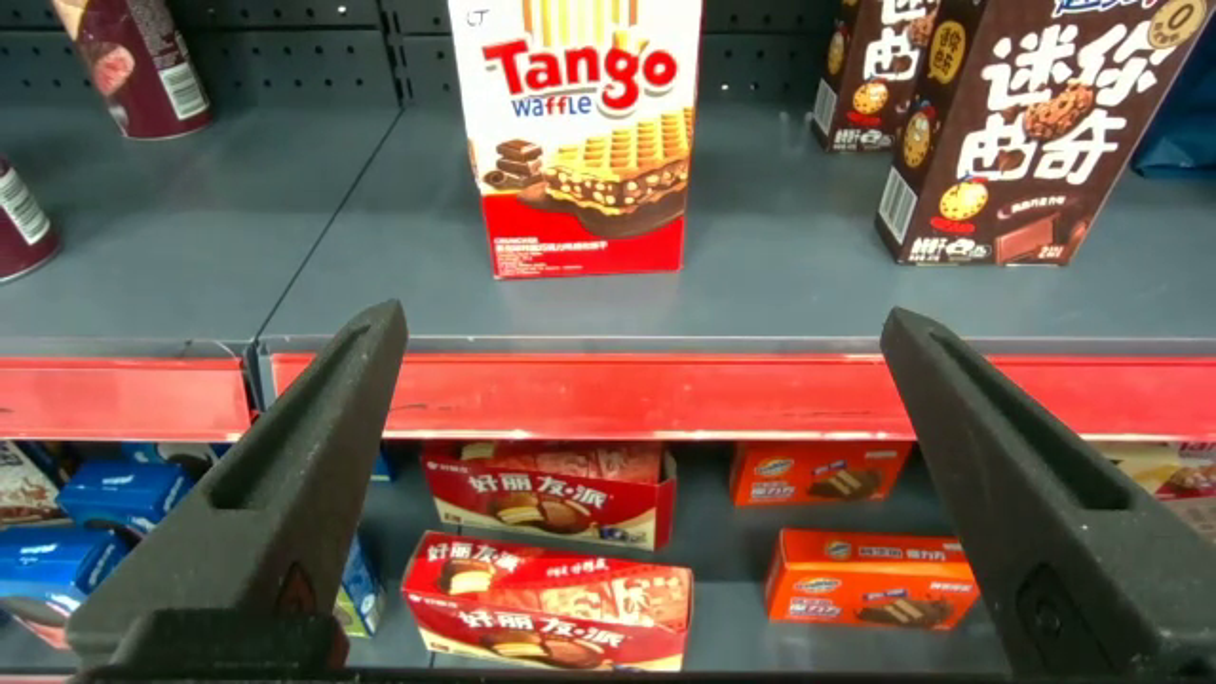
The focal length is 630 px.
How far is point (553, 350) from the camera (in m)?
0.304
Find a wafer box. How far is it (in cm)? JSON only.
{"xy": [578, 133], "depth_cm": 28.5}
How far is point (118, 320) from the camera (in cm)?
30.3
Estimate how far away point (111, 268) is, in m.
0.333
